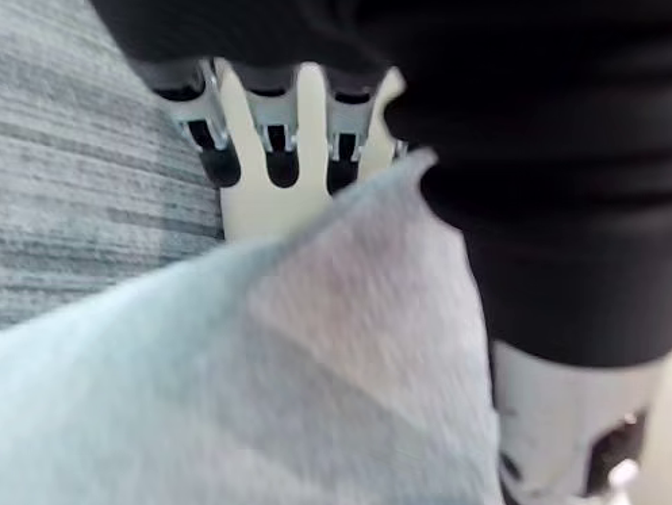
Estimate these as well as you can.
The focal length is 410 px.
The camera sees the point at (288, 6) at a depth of 6 cm.
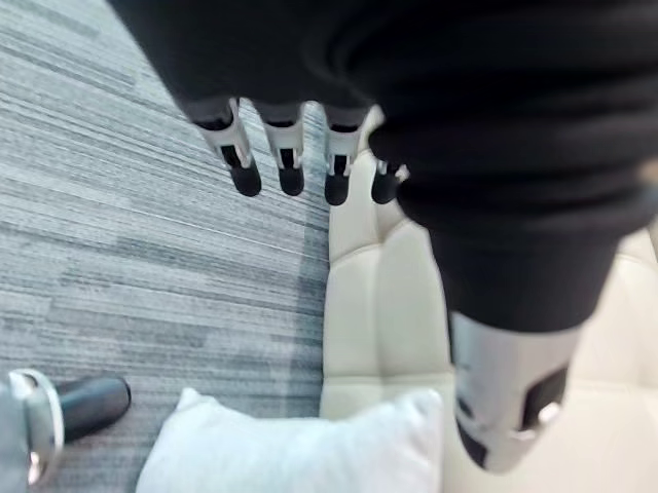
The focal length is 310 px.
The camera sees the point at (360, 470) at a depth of 22 cm.
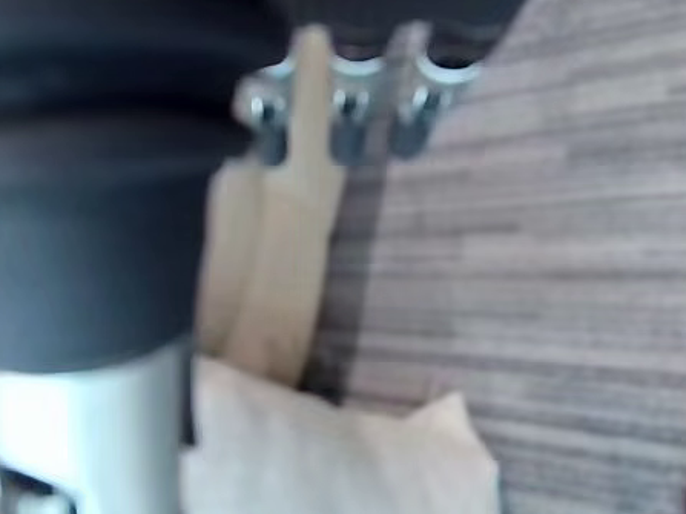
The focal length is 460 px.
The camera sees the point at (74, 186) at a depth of 4 cm.
